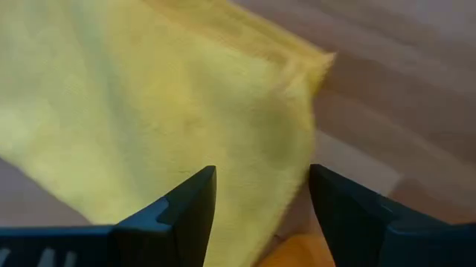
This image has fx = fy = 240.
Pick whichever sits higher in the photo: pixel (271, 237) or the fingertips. the fingertips
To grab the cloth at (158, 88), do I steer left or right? left
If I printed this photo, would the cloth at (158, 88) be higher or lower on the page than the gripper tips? higher
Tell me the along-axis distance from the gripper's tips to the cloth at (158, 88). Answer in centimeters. about 3.5cm
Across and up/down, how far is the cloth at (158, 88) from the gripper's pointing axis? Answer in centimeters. 5.5cm left; 3.3cm up
